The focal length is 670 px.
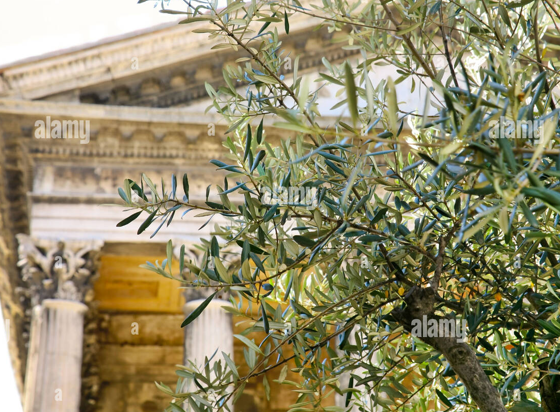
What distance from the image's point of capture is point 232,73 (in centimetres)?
216

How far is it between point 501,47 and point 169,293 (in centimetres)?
1224

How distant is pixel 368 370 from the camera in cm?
180

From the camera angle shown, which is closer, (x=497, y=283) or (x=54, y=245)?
(x=497, y=283)

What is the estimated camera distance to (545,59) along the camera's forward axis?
2242 mm

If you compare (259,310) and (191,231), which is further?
(191,231)

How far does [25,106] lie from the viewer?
863cm

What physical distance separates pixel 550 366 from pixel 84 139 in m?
8.09

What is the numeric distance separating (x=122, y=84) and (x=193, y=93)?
3.22 feet

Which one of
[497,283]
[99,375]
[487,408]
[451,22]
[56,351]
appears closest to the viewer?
[487,408]

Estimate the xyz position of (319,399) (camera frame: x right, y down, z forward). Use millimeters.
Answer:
(108, 525, 1804)

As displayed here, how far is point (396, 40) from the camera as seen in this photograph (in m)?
2.22

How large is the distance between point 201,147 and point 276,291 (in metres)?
7.16

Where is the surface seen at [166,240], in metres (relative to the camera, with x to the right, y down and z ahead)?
(-1.52, 0.46, 9.00)

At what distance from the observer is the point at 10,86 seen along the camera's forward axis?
8633 mm

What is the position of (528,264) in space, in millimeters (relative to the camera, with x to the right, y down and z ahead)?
(655, 154, 1753)

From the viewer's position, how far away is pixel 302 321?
5.46ft

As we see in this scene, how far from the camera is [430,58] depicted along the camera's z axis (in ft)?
6.72

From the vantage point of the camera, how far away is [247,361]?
5.16 feet

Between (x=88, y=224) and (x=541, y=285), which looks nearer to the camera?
(x=541, y=285)

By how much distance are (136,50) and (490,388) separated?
8.34 m

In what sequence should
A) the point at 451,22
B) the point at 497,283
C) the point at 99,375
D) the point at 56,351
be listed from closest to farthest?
the point at 497,283 → the point at 451,22 → the point at 56,351 → the point at 99,375

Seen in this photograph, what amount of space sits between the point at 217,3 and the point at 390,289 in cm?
95
